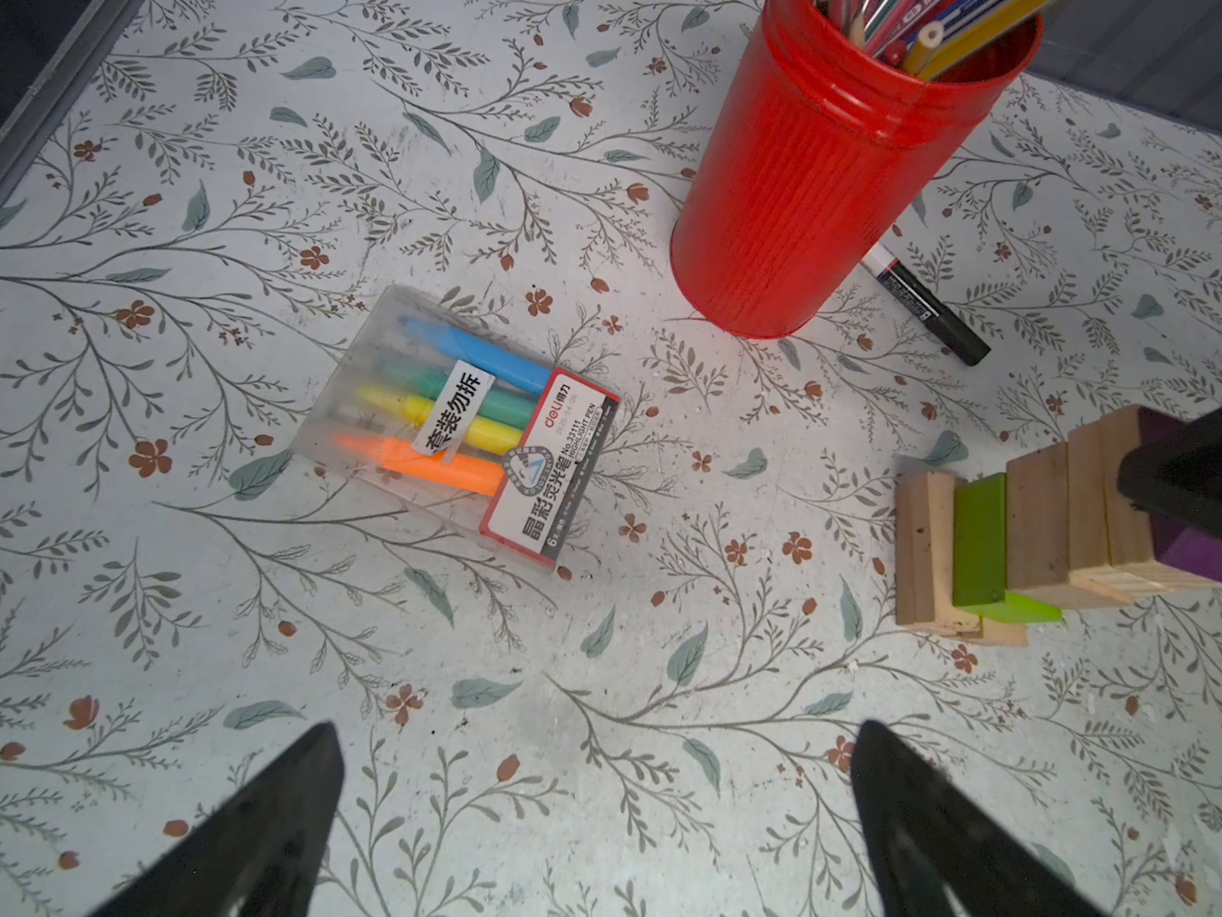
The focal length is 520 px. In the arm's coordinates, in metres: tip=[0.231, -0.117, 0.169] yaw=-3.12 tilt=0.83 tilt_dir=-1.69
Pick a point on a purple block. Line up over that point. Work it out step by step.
Purple block: at (1188, 549)
Going straight down, the gripper lands at: (540, 698)
Gap right in the picture: about 0.213 m
Gap up in the picture: about 0.047 m
Picture right, in the arm's axes = (cos(yaw), sin(yaw)) = (cos(-3.12), sin(-3.12)) = (-1.000, -0.022)
Picture up, in the arm's axes = (-sin(yaw), cos(yaw)) = (0.022, -1.000)
Move = gap right * picture right + gap up * picture up = 0.213 * (-1.000, -0.022) + 0.047 * (0.022, -1.000) = (-0.212, -0.052) m
Goal = tip + move = (0.231, -0.117) + (-0.212, -0.052) = (0.019, -0.169) m
Distance to move = sqrt((-0.212)^2 + (-0.052)^2) = 0.218 m
Lined up to begin with (within 0.02 m)? 0.218 >= 0.02, so no
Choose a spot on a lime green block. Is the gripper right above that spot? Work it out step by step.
Lime green block: at (979, 552)
Going straight down, the gripper lands at: (540, 698)
Gap right in the picture: about 0.207 m
Gap up in the picture: about 0.061 m
Picture right, in the arm's axes = (cos(yaw), sin(yaw)) = (cos(-3.12), sin(-3.12)) = (-1.000, -0.022)
Picture up, in the arm's axes = (-sin(yaw), cos(yaw)) = (0.022, -1.000)
Move = gap right * picture right + gap up * picture up = 0.207 * (-1.000, -0.022) + 0.061 * (0.022, -1.000) = (-0.206, -0.066) m
Goal = tip + move = (0.231, -0.117) + (-0.206, -0.066) = (0.025, -0.183) m
Distance to move = sqrt((-0.206)^2 + (-0.066)^2) = 0.216 m
Lined up (within 0.02 m)? 0.216 >= 0.02, so no
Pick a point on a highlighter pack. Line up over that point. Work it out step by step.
Highlighter pack: at (444, 415)
Going straight down, the gripper lands at: (540, 698)
Gap right in the picture: about -0.052 m
Gap up in the picture: about 0.123 m
Picture right, in the arm's axes = (cos(yaw), sin(yaw)) = (cos(-3.12), sin(-3.12)) = (-1.000, -0.022)
Picture up, in the arm's axes = (-sin(yaw), cos(yaw)) = (0.022, -1.000)
Move = gap right * picture right + gap up * picture up = -0.052 * (-1.000, -0.022) + 0.123 * (0.022, -1.000) = (0.055, -0.122) m
Goal = tip + move = (0.231, -0.117) + (0.055, -0.122) = (0.286, -0.239) m
Distance to move = sqrt(0.055^2 + (-0.122)^2) = 0.134 m
Lined up to begin with (within 0.02 m)? 0.134 >= 0.02, so no
